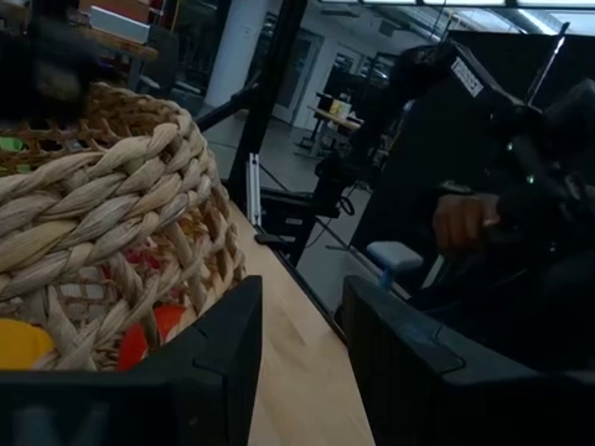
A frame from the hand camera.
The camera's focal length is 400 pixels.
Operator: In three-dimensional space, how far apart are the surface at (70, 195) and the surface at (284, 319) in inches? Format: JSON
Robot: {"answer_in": 17}
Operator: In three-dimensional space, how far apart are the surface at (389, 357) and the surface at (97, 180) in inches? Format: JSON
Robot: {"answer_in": 4}
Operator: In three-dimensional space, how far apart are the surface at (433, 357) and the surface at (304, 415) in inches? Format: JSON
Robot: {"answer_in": 13}
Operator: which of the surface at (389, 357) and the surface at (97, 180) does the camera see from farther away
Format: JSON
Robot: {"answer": "surface at (97, 180)"}
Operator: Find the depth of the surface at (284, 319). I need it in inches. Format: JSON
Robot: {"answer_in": 20}
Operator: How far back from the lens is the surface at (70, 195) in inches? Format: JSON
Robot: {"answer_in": 4}
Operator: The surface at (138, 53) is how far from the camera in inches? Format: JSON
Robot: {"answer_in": 85}
